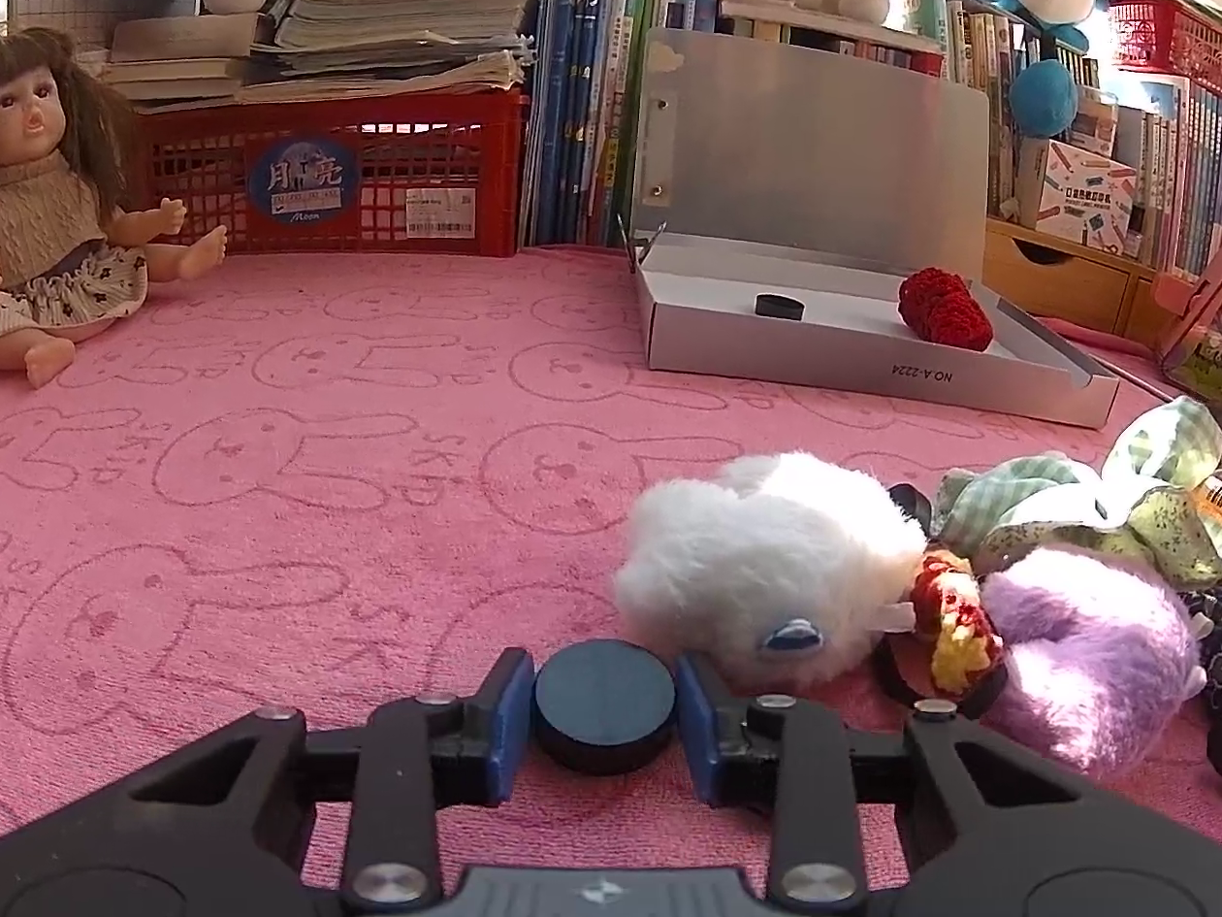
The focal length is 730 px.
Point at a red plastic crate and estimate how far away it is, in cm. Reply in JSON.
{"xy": [410, 171], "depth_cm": 54.2}
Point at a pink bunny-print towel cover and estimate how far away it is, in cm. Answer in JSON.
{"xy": [318, 481], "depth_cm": 24.9}
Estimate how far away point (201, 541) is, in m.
0.211
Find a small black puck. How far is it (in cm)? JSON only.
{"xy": [604, 696], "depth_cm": 14.8}
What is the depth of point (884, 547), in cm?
17.4
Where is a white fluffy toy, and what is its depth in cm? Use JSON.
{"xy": [782, 565], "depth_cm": 16.7}
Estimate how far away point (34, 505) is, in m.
0.215
